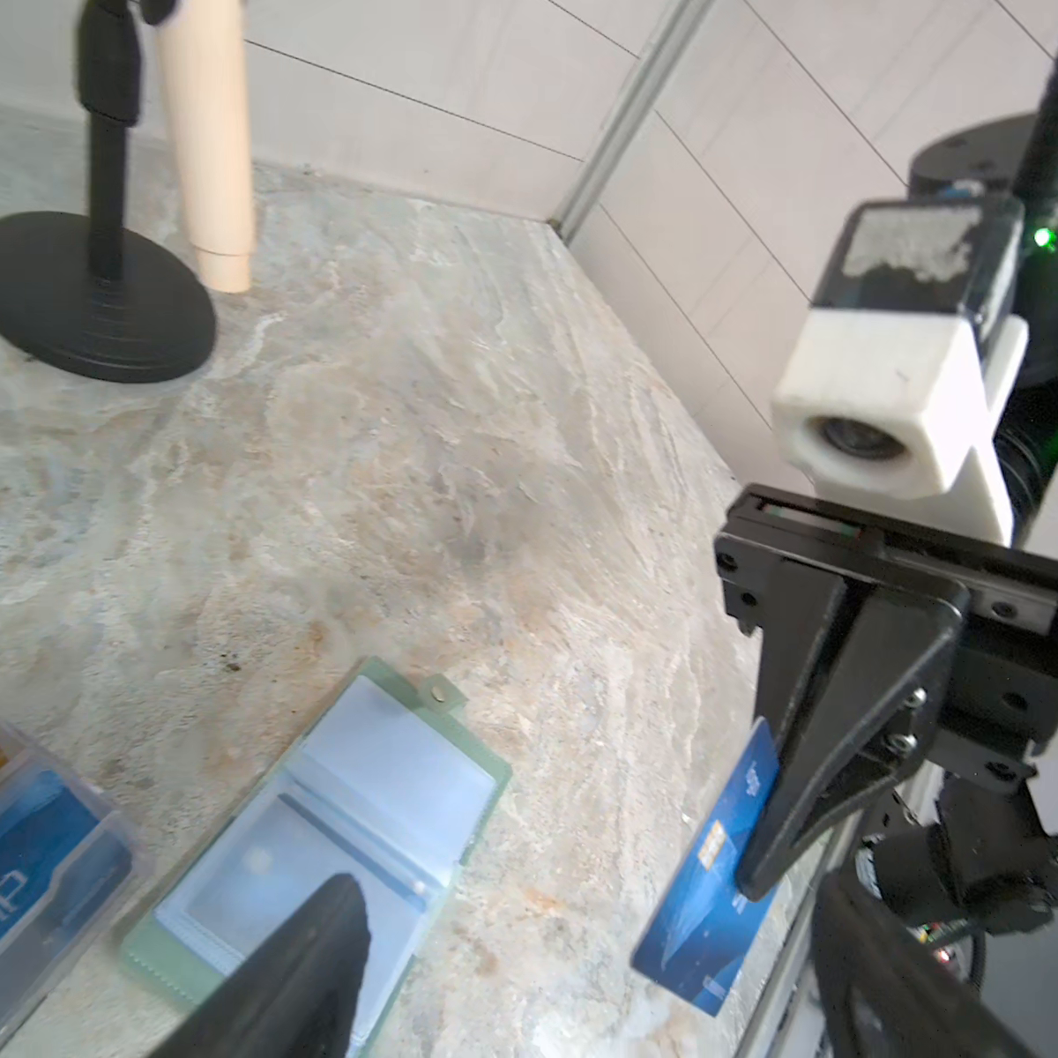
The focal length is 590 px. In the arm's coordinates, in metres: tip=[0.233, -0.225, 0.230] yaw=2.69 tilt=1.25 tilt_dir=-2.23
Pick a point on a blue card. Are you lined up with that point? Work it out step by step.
Blue card: pixel (716, 879)
Going straight down, the gripper lands at: (273, 1042)
Error right in the image ≈ 0.049 m
Error up in the image ≈ 0.014 m
Image right, in the arm's axes = (cos(yaw), sin(yaw)) = (cos(2.69), sin(2.69)) = (-0.900, 0.436)
Image up, in the arm's axes = (-sin(yaw), cos(yaw)) = (-0.436, -0.900)
Move = error right * image right + error up * image up = 0.049 * (-0.900, 0.436) + 0.014 * (-0.436, -0.900) = (-0.050, 0.009) m
New position = tip + move = (0.233, -0.225) + (-0.050, 0.009) = (0.183, -0.216) m
Distance to move = sqrt((-0.050)^2 + 0.009^2) = 0.051 m
Lined up (within 0.02 m)? 0.051 >= 0.02, so no
